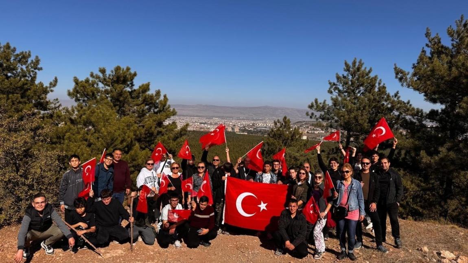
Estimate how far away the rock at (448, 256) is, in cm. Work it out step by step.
Opposite edges: (439, 256), (456, 256)
Actual span ≈ 37.0 cm
Apparent span = 456 − 439 = 17 px
Focal length ≈ 270 px
Depth = focal length × actual span / apparent span = 270 × 37.0 / 17 = 587.6 cm
